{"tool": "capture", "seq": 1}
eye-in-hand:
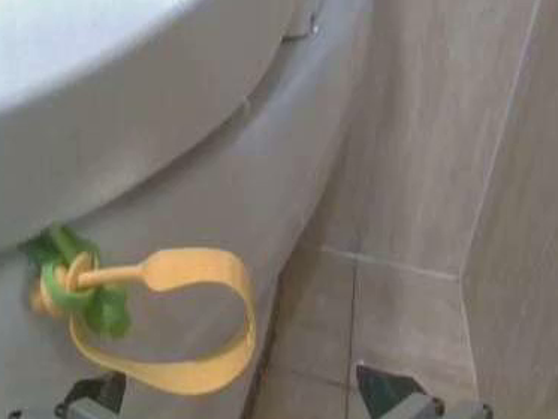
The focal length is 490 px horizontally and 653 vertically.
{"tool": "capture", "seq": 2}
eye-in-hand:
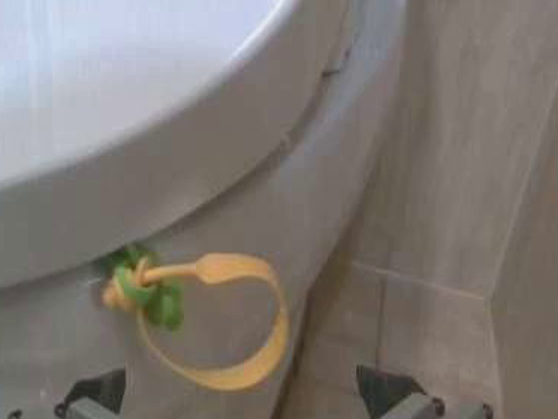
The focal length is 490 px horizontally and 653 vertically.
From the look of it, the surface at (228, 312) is 31.8cm from the camera.
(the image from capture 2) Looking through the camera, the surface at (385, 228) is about 93.8cm away.
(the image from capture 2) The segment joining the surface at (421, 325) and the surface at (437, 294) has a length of 8.1cm.
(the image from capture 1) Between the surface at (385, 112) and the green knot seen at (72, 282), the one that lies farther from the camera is the surface at (385, 112).
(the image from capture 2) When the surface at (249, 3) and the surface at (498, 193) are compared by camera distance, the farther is the surface at (498, 193).
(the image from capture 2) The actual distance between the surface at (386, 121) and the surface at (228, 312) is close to 36.9cm.
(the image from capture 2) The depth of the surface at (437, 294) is 92.8cm.
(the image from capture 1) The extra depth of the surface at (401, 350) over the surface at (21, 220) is 59.4cm.
